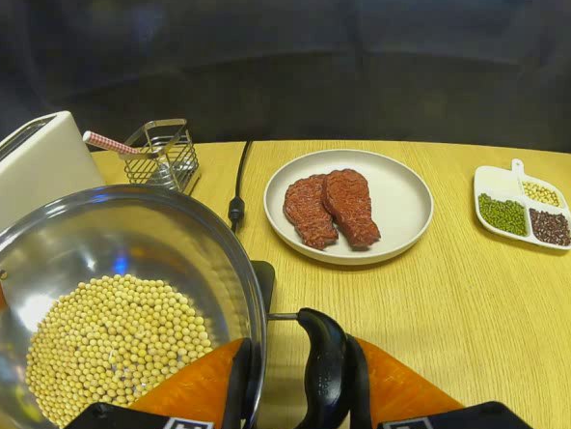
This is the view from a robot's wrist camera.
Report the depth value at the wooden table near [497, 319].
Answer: Its depth is about 241 millimeters.
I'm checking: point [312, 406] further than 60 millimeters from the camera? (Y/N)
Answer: Y.
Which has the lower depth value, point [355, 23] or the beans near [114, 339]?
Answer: I'd say the beans near [114, 339].
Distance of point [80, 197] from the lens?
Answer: Roughly 221 millimeters.
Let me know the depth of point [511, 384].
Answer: Roughly 184 millimeters from the viewpoint.
